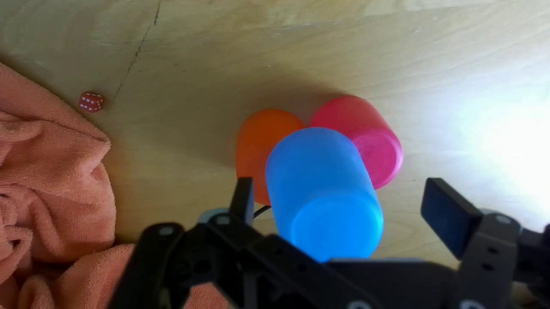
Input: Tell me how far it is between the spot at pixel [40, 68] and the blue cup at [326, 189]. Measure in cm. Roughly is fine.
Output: 30 cm
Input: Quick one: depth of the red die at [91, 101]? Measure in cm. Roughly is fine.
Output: 30 cm
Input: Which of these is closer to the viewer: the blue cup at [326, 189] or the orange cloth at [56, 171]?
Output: the blue cup
